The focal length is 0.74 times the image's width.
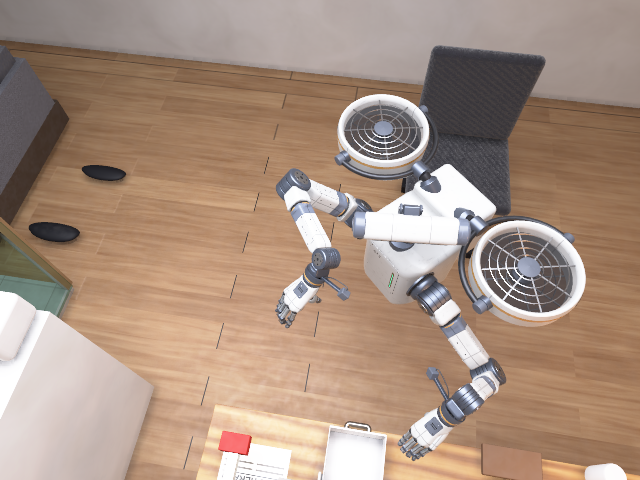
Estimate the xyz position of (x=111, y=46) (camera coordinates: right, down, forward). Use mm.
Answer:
(-1526, -1416, 3483)

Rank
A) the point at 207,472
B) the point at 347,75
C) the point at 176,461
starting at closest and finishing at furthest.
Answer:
the point at 207,472
the point at 176,461
the point at 347,75

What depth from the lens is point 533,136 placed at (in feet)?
10.15

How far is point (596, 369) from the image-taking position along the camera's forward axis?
2354mm

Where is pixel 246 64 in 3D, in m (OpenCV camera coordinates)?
(-0.529, -1.263, 3.426)

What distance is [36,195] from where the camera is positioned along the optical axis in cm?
289.5

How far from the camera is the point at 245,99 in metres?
3.28

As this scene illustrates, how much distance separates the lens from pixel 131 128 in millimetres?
3155

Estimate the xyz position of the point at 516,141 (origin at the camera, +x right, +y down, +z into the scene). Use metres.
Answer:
(1.269, -0.636, 3.074)

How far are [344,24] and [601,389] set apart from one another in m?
2.52

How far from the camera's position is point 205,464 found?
1.48 meters

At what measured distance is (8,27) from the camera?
3.48m

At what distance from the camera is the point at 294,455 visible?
4.879ft

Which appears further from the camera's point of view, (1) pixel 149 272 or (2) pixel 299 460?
(1) pixel 149 272

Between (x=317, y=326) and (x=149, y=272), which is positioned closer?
(x=317, y=326)

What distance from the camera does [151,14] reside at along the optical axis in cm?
318.5

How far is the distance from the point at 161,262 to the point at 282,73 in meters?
1.63

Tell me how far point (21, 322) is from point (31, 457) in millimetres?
433

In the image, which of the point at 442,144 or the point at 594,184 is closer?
the point at 442,144

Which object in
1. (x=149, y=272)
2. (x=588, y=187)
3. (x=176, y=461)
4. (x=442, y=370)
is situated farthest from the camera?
(x=588, y=187)

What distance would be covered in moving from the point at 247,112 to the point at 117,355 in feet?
5.71

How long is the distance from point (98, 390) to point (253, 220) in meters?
1.29

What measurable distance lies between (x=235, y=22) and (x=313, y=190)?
2223 mm
